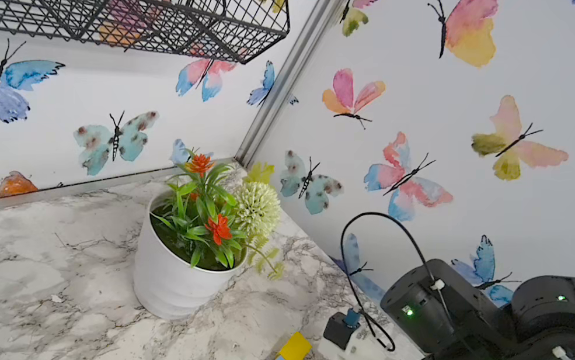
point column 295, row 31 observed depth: 32.9in
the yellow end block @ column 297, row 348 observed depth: 21.4in
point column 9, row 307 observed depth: 14.1in
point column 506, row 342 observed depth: 13.7in
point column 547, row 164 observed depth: 27.7in
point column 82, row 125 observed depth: 20.9in
